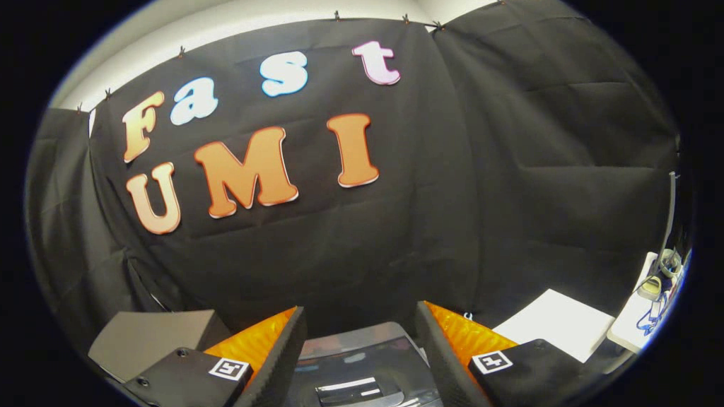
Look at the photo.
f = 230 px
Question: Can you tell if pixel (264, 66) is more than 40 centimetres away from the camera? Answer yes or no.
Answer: yes

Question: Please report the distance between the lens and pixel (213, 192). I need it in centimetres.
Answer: 74.1 centimetres

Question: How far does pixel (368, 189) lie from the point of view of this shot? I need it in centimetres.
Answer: 93.0 centimetres

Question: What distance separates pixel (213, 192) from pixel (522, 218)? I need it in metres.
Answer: 1.357 metres

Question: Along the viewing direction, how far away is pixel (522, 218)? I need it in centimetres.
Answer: 89.2 centimetres

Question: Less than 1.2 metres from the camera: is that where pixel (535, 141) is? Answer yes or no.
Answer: yes

